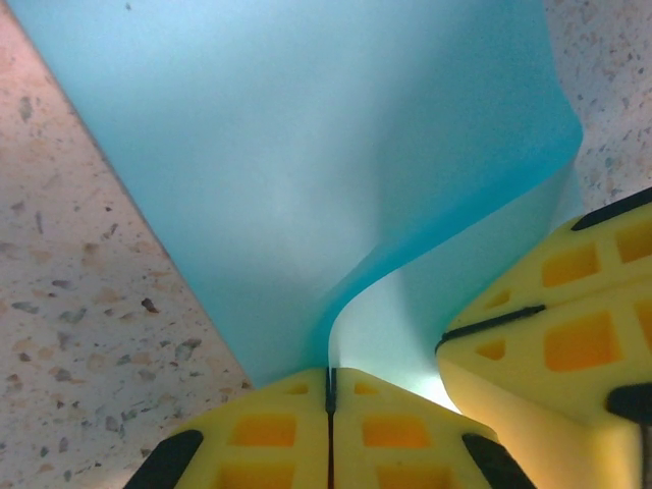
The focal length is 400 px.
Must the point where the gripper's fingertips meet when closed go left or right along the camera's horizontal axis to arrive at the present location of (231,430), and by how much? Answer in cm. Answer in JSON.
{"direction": "left", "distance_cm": 1.7}

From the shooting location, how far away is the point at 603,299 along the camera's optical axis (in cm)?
6.2

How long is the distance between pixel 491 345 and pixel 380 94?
5.4 cm

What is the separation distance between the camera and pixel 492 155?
3.74 inches

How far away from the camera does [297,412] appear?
0.070m

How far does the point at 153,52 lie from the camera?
68 mm

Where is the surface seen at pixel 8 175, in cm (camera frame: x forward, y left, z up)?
(6.5, 5.2, 1.1)

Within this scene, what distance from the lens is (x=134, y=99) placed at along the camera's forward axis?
0.068m

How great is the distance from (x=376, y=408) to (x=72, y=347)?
2.27 inches

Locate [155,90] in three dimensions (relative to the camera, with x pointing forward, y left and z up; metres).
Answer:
(0.069, 0.030, 0.027)

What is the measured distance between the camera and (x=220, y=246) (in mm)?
79

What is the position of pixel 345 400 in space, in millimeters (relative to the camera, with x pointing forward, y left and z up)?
(73, -4, -29)

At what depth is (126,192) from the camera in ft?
0.233

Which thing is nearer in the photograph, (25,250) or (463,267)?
(25,250)

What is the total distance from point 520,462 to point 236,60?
8.7 cm

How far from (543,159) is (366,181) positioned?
1.96 inches

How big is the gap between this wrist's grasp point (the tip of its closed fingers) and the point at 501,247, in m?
0.056

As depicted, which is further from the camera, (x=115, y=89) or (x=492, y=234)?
(x=492, y=234)

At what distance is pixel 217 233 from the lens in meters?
0.078

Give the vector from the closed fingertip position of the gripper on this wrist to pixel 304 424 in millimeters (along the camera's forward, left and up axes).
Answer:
(-27, 5, 4)

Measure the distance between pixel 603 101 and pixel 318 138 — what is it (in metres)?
0.080

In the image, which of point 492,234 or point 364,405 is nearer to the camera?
point 364,405

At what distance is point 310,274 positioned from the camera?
0.282ft

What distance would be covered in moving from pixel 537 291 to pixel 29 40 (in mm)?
96
